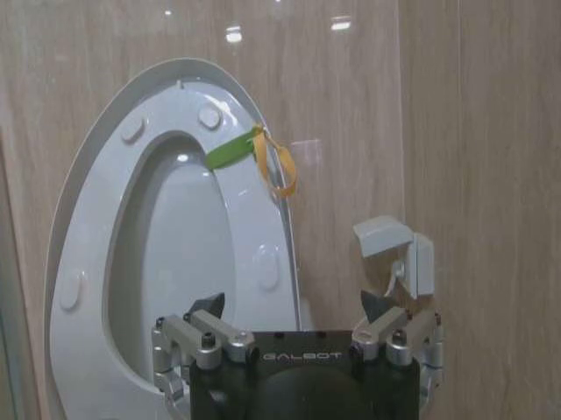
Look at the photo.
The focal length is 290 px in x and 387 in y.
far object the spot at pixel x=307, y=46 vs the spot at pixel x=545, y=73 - The spot at pixel x=307, y=46
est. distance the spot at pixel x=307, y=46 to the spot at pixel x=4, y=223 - 88.0cm
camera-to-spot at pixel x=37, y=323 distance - 76.0cm
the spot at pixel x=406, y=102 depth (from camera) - 68.4cm
